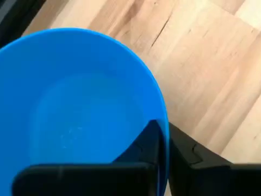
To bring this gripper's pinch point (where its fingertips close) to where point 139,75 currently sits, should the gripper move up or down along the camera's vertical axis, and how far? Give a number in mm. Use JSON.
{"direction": "up", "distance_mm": 33}

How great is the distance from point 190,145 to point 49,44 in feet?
0.33

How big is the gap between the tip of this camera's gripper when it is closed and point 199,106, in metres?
0.04

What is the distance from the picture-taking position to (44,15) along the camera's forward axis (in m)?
0.15

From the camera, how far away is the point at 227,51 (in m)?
0.13

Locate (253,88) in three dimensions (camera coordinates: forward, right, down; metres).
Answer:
(0.122, 0.091, -0.007)

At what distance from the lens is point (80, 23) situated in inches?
5.64

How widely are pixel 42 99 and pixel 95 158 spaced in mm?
60

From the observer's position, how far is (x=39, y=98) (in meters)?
0.14

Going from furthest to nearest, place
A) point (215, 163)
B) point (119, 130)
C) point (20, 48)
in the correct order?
1. point (119, 130)
2. point (20, 48)
3. point (215, 163)

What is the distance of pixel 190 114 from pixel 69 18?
0.398 feet

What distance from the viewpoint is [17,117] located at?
5.17 inches

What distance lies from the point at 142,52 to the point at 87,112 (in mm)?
61

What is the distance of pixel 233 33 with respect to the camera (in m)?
0.13

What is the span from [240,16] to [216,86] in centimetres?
5.6

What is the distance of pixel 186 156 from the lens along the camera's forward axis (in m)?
0.06

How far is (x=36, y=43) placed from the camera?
0.362 ft

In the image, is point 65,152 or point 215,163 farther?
point 65,152

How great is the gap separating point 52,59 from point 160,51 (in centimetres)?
7.6

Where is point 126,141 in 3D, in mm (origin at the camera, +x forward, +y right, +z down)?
(129, -3, 32)

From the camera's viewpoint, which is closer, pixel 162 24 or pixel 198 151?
pixel 198 151

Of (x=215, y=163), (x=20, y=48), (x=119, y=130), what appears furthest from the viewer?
(x=119, y=130)

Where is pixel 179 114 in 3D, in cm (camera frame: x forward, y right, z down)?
(12.8, 3.6, 1.2)

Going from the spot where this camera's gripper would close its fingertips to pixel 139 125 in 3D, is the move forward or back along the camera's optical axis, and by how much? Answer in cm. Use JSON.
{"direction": "forward", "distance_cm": 1.8}

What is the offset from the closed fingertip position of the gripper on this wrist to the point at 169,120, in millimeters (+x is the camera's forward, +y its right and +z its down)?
(21, 10, -4)

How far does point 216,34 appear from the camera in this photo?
0.13 meters
